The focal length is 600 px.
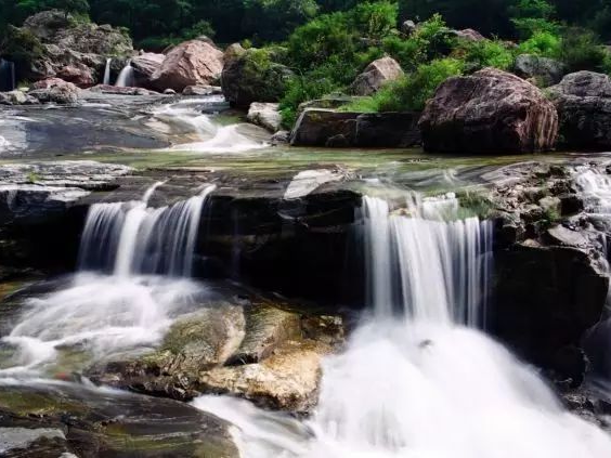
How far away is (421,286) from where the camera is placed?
22.2ft

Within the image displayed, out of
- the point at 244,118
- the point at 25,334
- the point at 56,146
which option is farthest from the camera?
the point at 244,118

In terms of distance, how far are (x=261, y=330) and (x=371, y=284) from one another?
5.14 feet

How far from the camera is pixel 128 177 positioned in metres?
8.67

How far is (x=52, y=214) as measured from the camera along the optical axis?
777 centimetres

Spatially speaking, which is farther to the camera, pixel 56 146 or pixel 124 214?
pixel 56 146

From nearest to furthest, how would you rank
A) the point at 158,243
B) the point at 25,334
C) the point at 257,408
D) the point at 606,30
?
the point at 257,408 → the point at 25,334 → the point at 158,243 → the point at 606,30

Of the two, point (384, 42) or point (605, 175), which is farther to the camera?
point (384, 42)

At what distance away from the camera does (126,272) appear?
7.46 metres

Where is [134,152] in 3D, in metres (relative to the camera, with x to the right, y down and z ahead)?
(-3.70, -1.67, 13.00)

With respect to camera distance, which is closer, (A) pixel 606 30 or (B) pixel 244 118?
(B) pixel 244 118

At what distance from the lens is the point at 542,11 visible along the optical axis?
2641 cm

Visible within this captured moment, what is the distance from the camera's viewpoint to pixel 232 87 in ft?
60.4

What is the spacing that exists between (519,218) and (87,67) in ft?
90.4

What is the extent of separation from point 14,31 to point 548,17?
24.4m

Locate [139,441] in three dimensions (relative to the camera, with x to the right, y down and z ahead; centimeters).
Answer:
(-114, 146, 412)

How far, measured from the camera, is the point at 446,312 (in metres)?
6.77

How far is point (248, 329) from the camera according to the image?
599cm

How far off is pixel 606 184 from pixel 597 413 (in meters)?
3.37

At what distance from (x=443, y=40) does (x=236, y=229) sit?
12558 mm

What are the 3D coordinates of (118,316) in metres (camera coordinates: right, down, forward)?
(-1.96, 0.92, 6.30)

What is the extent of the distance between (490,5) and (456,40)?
15413 mm

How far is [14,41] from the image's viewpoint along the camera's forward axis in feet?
89.6
